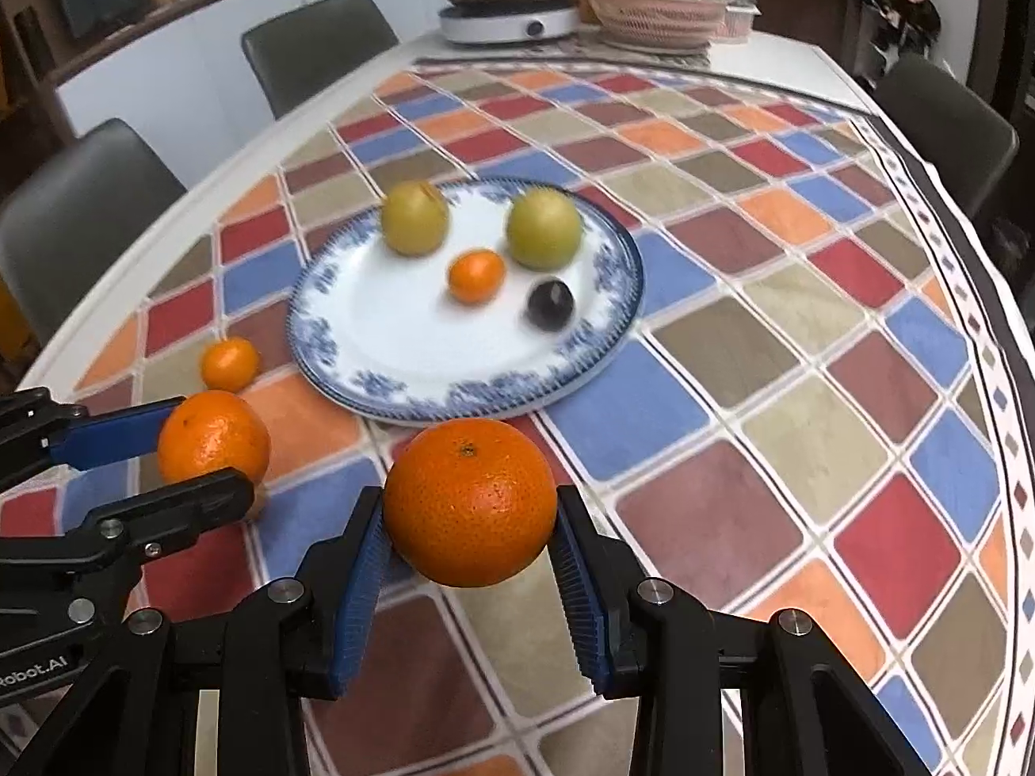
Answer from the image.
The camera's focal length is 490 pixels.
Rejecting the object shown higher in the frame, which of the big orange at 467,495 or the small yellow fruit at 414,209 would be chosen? the big orange
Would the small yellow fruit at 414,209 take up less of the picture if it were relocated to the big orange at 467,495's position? no
